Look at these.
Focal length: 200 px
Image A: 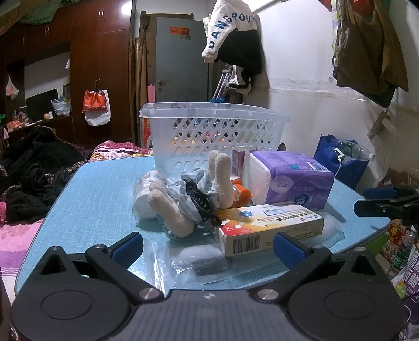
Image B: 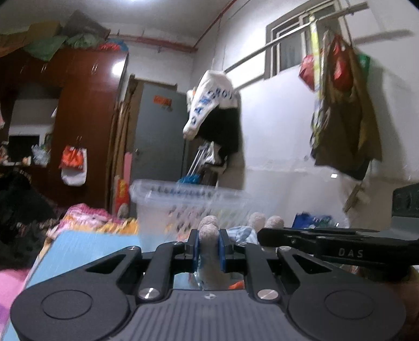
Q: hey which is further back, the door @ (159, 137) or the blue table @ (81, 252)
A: the door
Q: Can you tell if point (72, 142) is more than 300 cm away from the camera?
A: nope
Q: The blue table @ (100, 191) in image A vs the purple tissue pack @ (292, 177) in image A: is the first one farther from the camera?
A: yep
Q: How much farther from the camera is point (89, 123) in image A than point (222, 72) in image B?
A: 49.5 cm
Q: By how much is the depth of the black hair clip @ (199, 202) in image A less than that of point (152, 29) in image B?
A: 238.8 cm
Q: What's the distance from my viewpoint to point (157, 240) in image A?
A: roughly 20.9 cm
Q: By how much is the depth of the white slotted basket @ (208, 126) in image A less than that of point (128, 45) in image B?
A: 227.3 cm
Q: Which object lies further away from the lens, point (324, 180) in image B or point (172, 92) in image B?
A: point (172, 92) in image B
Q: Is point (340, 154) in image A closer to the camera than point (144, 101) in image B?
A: yep
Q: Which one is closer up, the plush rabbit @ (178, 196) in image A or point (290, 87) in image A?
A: the plush rabbit @ (178, 196) in image A
